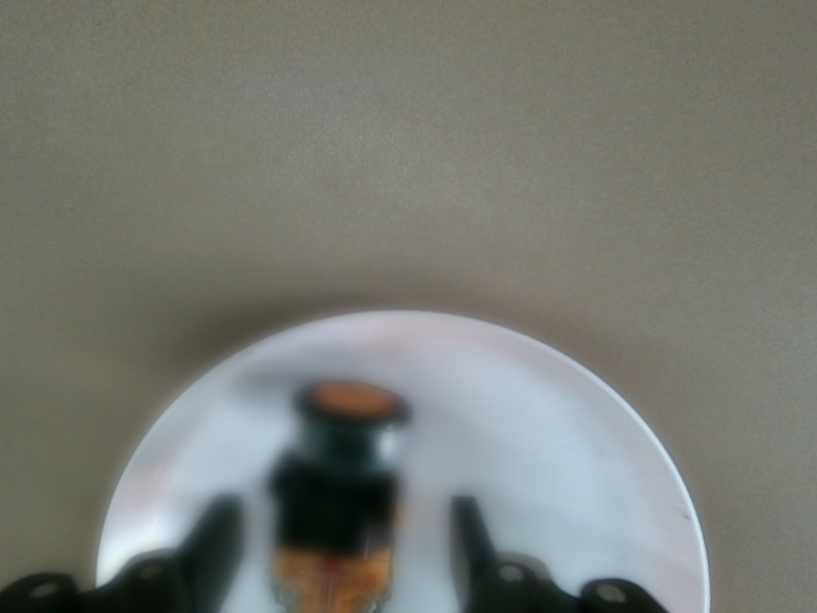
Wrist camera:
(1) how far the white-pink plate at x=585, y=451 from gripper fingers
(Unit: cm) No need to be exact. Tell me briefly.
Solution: About 8 cm from the white-pink plate at x=585, y=451.
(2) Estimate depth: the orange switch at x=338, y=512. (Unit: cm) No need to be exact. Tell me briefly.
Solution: The orange switch at x=338, y=512 sits about 14 cm away.
